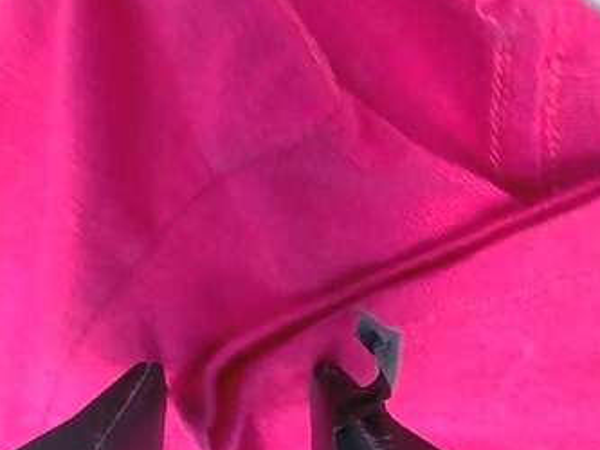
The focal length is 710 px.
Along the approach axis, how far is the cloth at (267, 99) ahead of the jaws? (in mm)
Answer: 17mm.
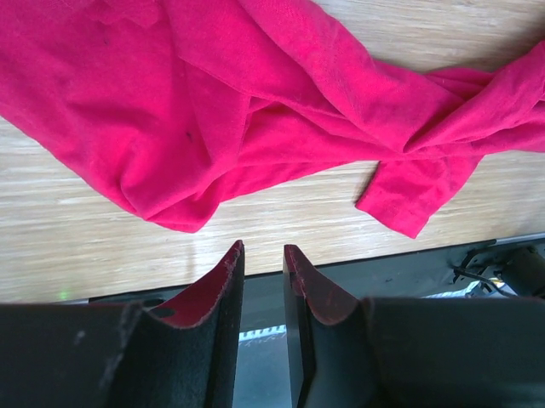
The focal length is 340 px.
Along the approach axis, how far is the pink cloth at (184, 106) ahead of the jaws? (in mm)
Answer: 113mm.
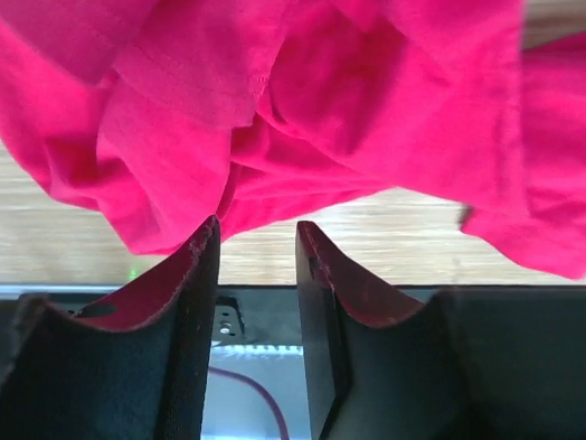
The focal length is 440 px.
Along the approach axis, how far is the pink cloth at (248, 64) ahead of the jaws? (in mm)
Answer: 45mm.
